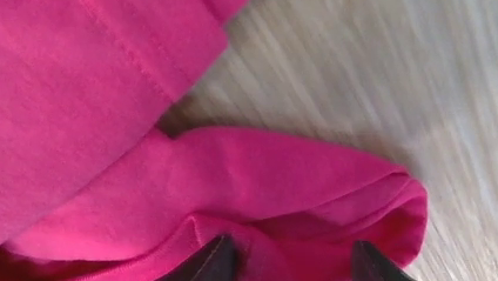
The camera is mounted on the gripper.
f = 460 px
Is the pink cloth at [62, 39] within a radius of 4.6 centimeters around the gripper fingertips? no
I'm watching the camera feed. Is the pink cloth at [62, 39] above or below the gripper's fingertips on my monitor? above
